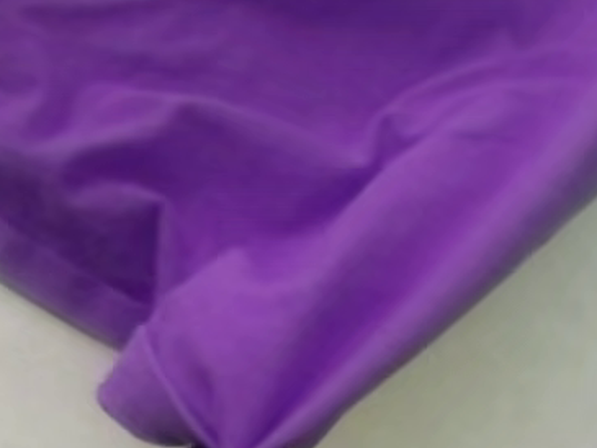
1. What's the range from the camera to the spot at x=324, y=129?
Looks like 20.9 cm.
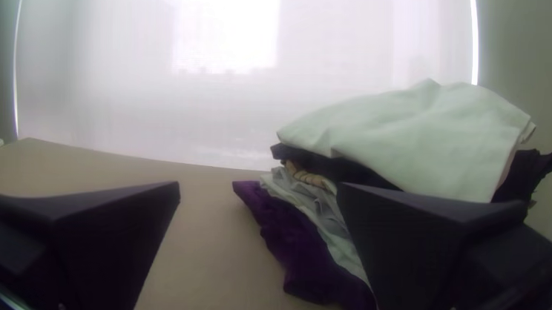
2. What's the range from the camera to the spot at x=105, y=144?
Looks like 72.5 cm.
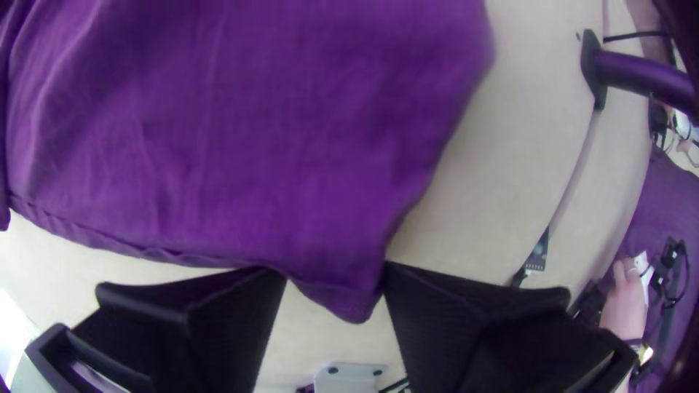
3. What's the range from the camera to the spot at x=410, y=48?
Looks like 8.2 cm.
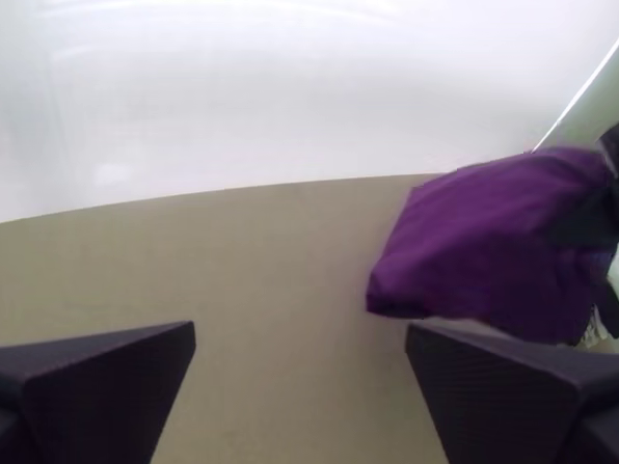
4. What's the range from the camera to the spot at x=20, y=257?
Looks like 34.2 cm.
